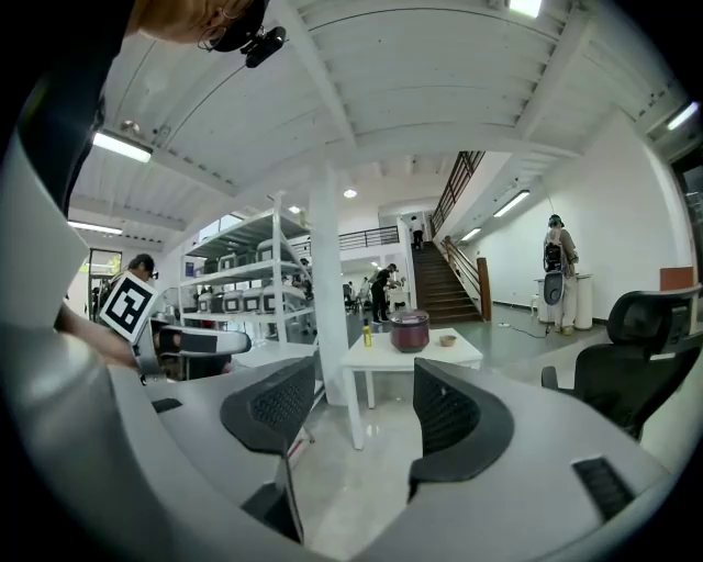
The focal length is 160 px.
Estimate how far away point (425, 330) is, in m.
0.886
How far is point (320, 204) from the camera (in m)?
1.588
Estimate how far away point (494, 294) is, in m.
4.260
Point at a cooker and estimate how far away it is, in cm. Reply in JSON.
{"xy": [410, 330], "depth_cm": 87.4}
